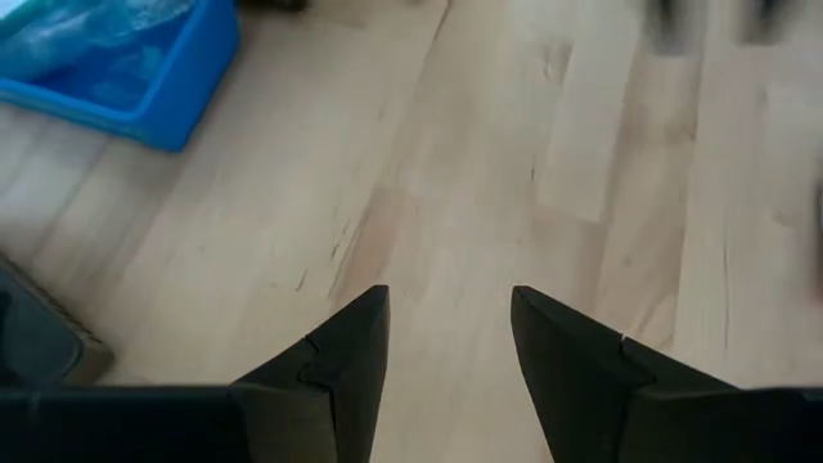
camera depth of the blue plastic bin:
21.9 cm.
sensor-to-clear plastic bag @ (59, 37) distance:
22.9 cm.
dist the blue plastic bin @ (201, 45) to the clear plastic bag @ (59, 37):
8.5 cm.
